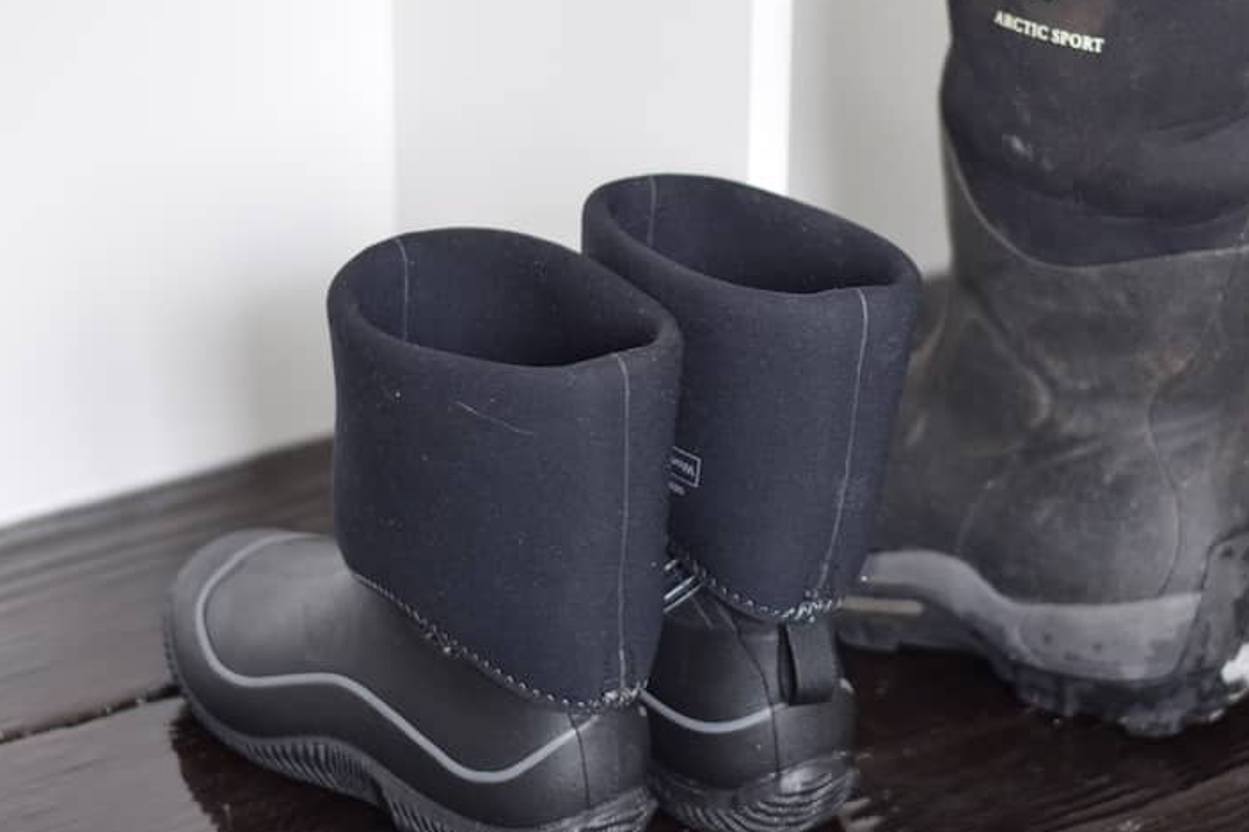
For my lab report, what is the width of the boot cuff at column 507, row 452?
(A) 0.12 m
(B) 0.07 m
(A)
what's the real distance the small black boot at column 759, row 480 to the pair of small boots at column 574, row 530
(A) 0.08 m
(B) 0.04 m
(A)
